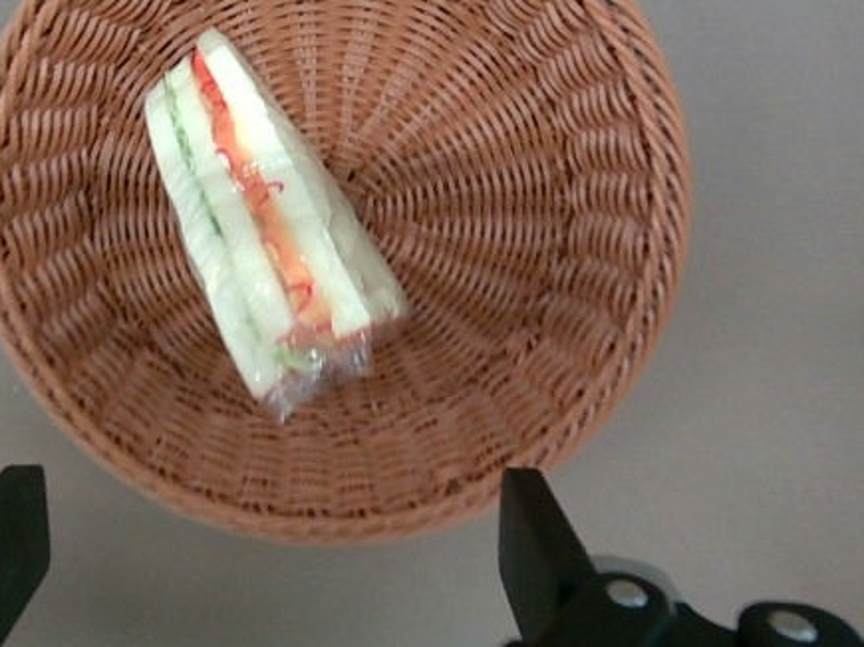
Which way — left or right — should the gripper slide to avoid the sandwich at (267, 225)? Return JSON. Answer: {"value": "right"}
jaws left of the basket at (531, 84)? Return JSON. Answer: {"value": true}
Toward the basket at (531, 84) in the image: is the sandwich at (267, 225) moved up or down? Return JSON. Answer: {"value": "up"}
Assess: does a 50 centimetres forward motion of the gripper take the fingertips past the basket at (531, 84)? Return JSON. Answer: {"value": true}
